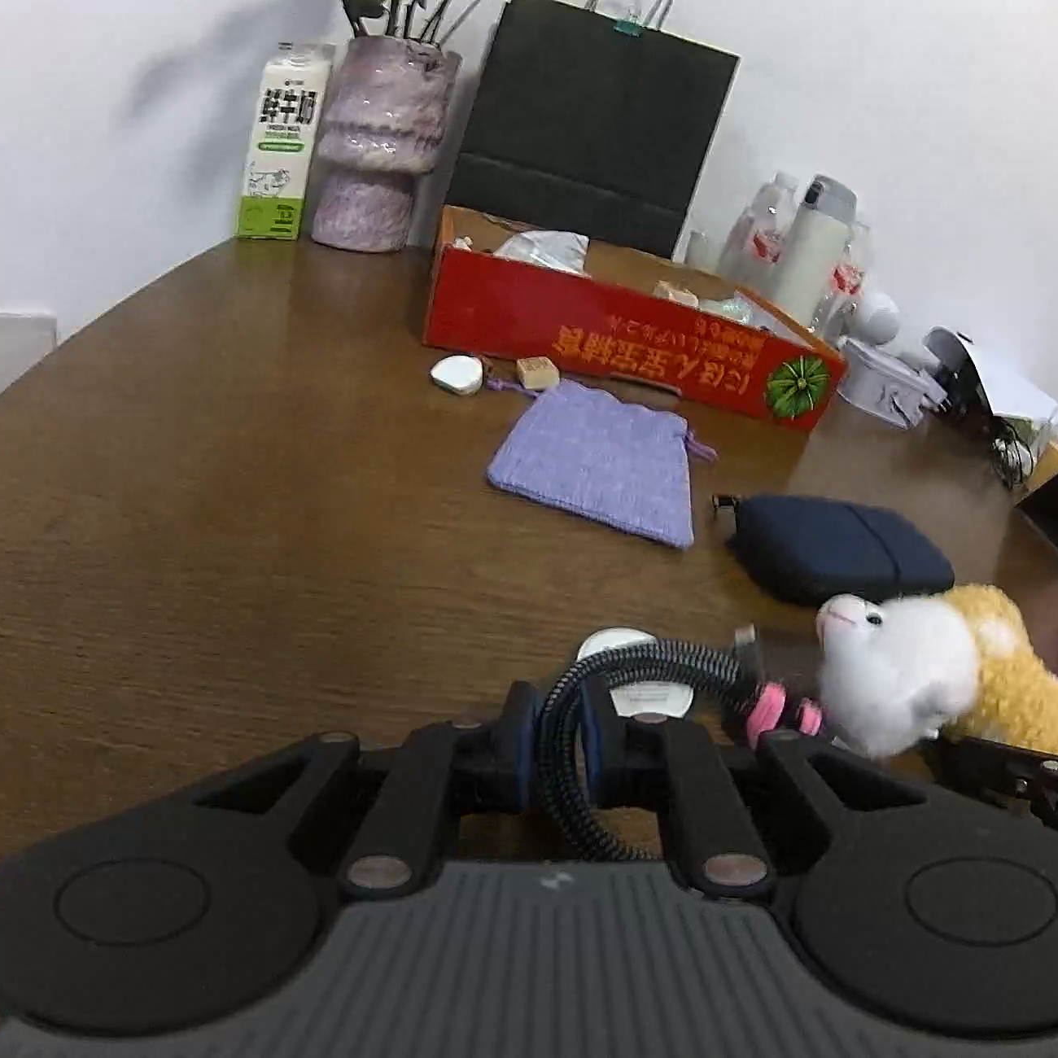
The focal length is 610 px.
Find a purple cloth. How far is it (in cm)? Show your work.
Position in the image: (598, 456)
Edge pixels: (512, 429), (689, 485)
Size in pixels = √((689 - 512)² + (485 - 429)²) = 186 px
True size ≈ 9.7 cm
Distance from the camera = focal length × true size / size in pixels = 610 × 9.7 / 186 = 31.8 cm
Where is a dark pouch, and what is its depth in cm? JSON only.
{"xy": [806, 548], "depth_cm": 25.8}
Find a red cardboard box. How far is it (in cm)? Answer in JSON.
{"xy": [598, 321], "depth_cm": 38.5}
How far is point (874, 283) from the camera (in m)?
0.735
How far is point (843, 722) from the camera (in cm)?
18.3
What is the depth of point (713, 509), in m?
0.314
